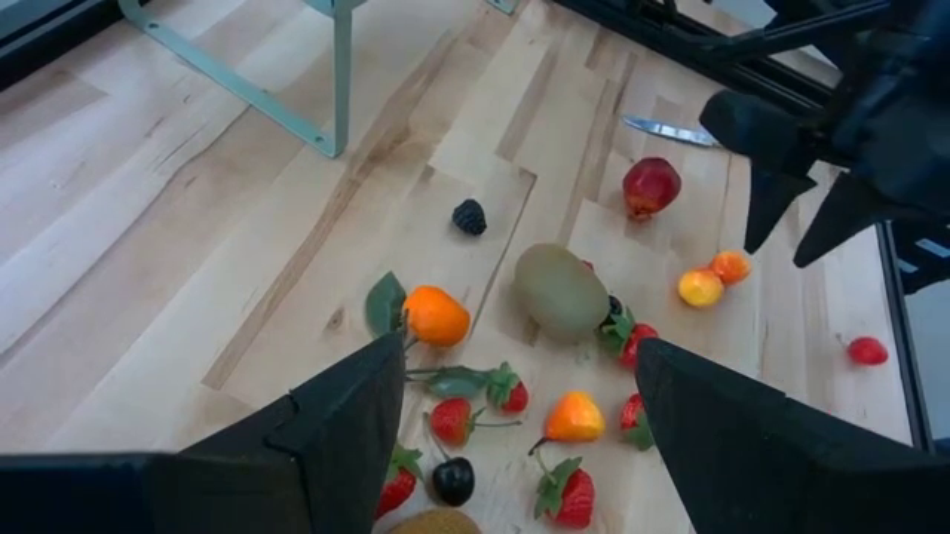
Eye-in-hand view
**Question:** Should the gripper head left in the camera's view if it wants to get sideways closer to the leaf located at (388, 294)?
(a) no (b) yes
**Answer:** (b) yes

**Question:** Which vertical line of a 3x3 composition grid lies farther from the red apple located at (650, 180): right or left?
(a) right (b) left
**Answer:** (b) left

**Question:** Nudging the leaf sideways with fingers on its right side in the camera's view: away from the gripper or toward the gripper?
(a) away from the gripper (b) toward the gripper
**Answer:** (a) away from the gripper

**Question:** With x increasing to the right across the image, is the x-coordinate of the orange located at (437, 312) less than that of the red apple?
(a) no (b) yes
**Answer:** (b) yes

